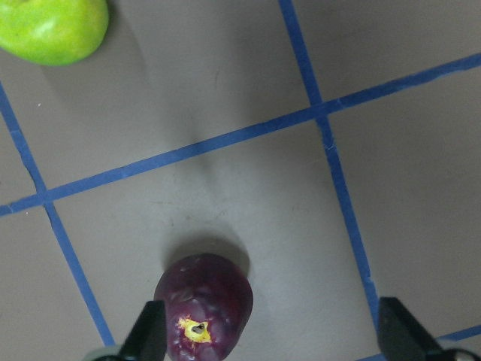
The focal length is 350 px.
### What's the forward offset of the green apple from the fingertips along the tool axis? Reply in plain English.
About 6.8 cm.

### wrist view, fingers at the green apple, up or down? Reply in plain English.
I'd say up.

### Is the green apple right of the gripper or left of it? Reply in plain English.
Left, no doubt.

